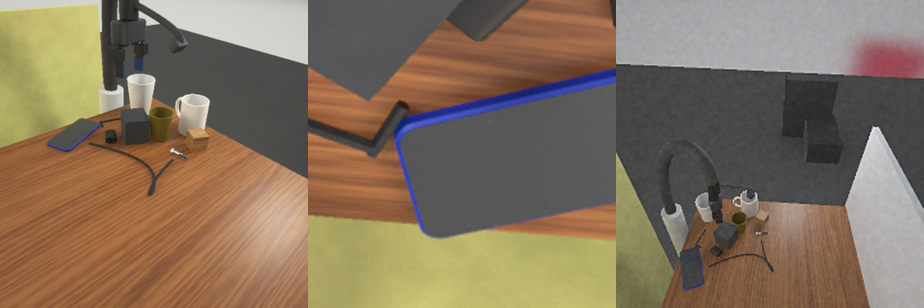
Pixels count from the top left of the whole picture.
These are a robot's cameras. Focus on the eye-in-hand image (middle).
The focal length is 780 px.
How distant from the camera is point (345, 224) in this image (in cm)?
83.6

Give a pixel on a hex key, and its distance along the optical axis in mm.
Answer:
(315, 125), 327 mm

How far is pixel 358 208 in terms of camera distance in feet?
1.214

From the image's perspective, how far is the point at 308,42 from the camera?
22.0cm

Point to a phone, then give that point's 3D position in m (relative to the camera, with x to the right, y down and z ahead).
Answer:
(586, 141), at (0.054, -0.006, 0.352)

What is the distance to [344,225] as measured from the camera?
834mm

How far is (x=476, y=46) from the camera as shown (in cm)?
31.9
